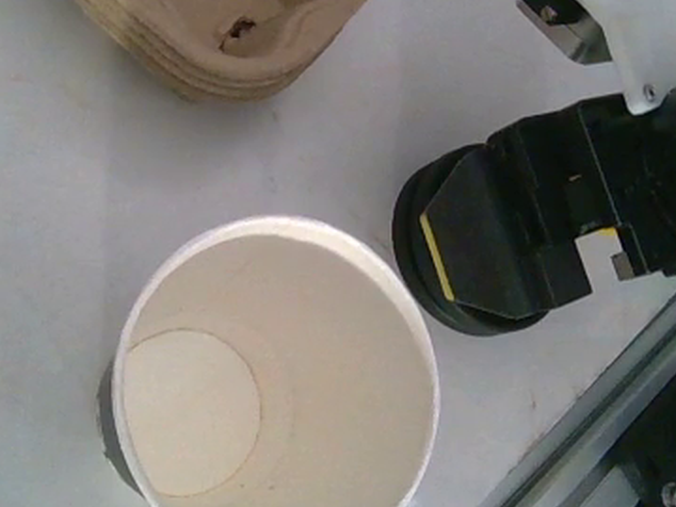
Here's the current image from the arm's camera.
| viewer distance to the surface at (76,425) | 10.4 inches. |
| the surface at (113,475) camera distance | 10.4 inches. |
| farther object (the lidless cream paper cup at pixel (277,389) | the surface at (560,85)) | The surface at (560,85). |
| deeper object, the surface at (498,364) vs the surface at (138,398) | The surface at (498,364). |
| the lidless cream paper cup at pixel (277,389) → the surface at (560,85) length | 10.0 inches. |
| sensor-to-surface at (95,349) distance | 10.8 inches. |
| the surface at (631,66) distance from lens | 9.7 inches. |
